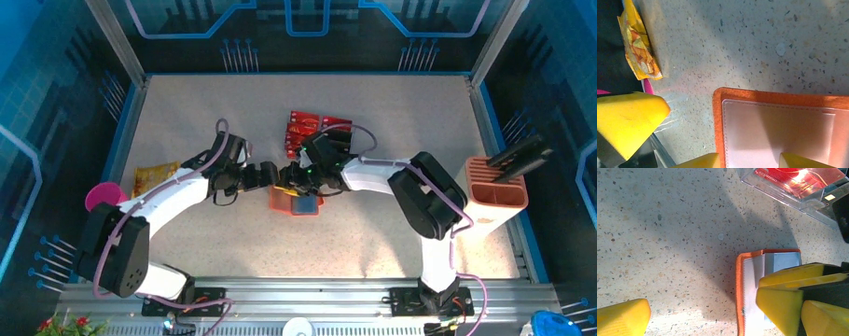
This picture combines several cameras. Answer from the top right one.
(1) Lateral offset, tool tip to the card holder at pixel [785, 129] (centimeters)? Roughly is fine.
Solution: Right 2 cm
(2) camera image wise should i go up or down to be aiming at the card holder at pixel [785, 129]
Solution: Up
